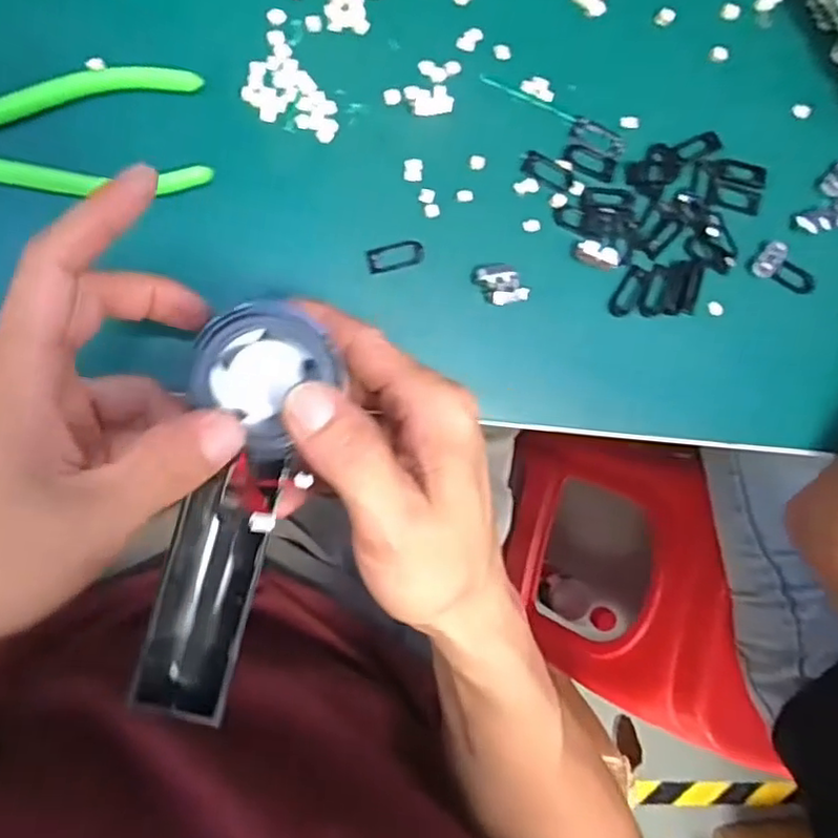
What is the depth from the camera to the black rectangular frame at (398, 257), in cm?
32.4
